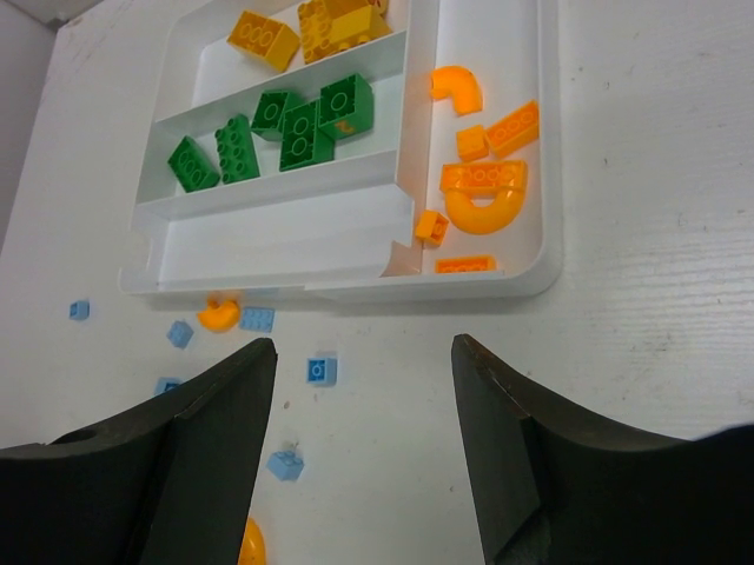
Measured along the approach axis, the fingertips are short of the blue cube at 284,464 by 17 millimetres.
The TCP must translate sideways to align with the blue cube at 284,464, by 53 millimetres left.
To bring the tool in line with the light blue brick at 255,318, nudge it left.
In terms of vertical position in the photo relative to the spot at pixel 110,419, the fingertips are further up.
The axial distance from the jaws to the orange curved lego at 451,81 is 195 millimetres.
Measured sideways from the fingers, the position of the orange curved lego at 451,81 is 50 millimetres right.
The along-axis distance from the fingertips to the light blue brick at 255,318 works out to 118 millimetres.
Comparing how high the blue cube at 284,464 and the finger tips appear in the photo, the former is lower.
